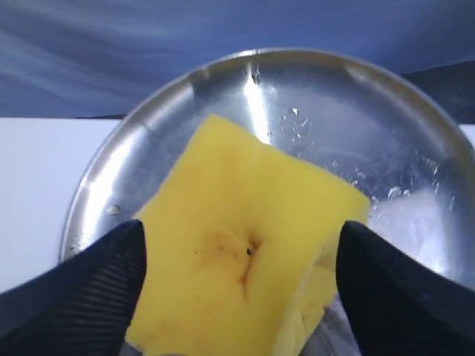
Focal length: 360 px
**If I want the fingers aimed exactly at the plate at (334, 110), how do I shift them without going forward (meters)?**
right 0.070 m, up 0.018 m

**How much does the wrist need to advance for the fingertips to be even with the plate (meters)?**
0.156 m

